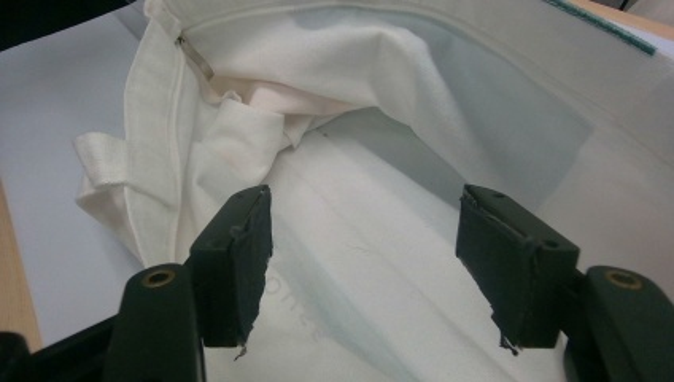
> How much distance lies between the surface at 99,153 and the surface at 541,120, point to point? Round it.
20 cm.
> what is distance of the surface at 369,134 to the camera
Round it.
26 cm.
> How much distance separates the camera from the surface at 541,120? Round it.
17 cm.
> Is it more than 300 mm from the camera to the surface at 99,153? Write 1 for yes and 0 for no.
0
